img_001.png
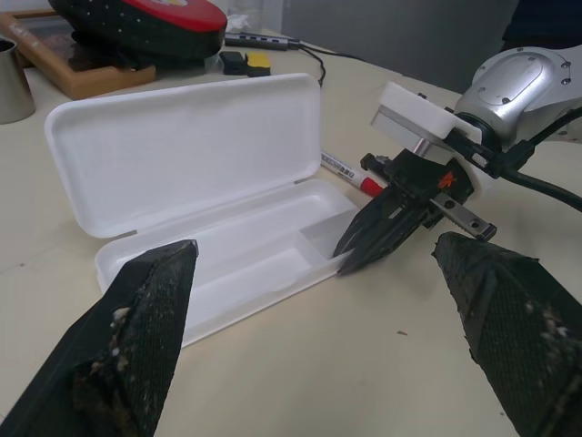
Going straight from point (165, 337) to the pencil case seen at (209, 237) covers 20.9 cm.
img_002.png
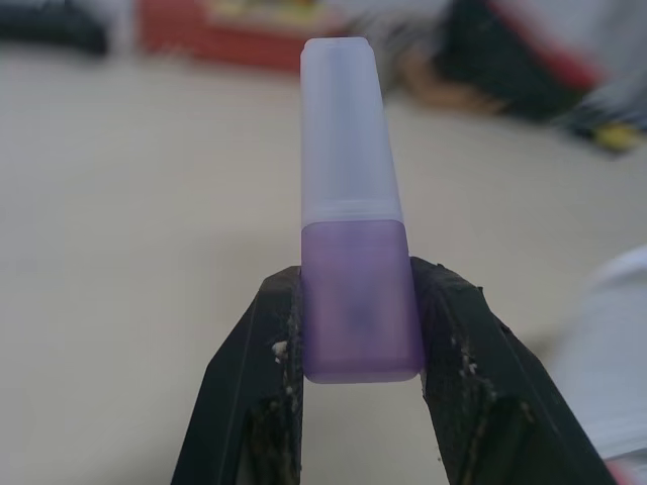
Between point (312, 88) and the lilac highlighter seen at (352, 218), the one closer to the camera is the lilac highlighter seen at (352, 218).
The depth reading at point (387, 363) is 8.0 cm.
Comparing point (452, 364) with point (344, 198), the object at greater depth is point (344, 198).
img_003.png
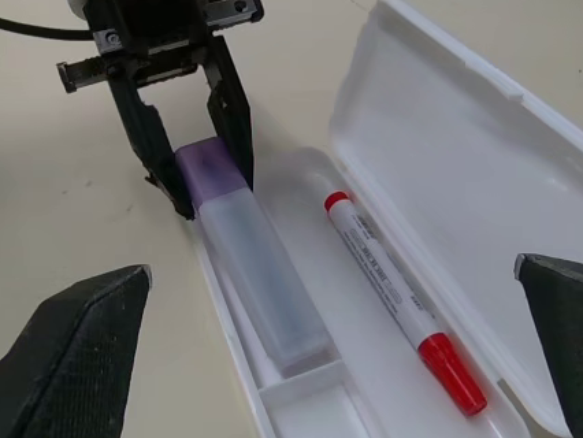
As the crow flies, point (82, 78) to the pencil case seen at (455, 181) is 17.3 cm.
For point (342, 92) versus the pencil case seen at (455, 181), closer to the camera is the pencil case seen at (455, 181).
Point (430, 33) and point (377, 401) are 15.2 cm apart.
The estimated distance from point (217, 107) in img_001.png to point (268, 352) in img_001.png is 17.4 cm.
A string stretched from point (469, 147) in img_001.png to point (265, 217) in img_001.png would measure 16.8 cm.
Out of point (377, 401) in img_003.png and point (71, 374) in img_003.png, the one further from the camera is point (377, 401) in img_003.png.
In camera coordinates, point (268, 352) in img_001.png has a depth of 21.5 cm.
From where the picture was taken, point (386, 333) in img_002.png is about 8.1 cm away.
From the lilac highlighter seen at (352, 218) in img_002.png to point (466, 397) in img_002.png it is 4.8 cm.
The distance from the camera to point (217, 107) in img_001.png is 26.2 cm.
